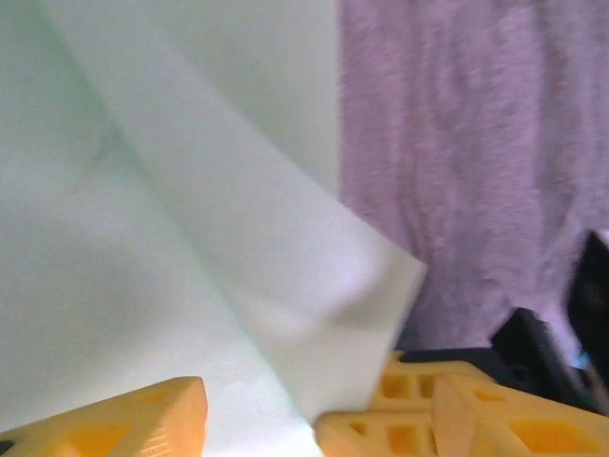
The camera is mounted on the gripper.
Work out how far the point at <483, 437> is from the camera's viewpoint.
approximately 65 mm

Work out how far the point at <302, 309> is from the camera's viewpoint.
approximately 131 mm

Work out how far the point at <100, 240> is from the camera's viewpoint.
approximately 90 mm

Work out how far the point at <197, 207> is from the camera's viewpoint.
approximately 102 mm

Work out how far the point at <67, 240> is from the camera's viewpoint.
approximately 86 mm

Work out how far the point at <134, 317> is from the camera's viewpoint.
approximately 101 mm

